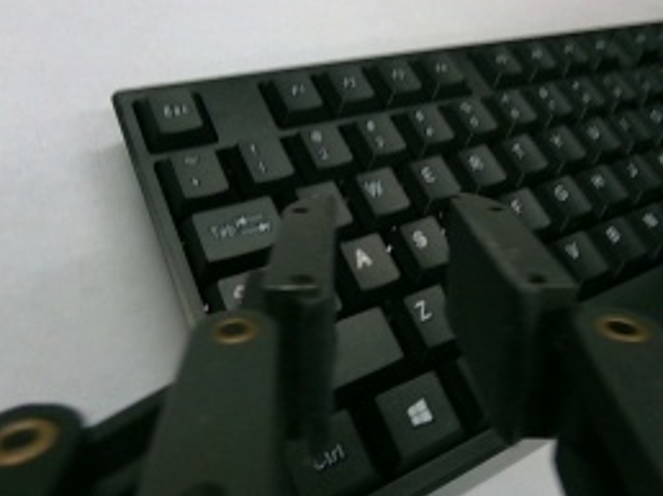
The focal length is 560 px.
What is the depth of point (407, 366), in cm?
13.8
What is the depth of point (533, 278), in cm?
7.6
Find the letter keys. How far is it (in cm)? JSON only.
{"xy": [368, 260], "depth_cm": 14.7}
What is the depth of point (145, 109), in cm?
15.6
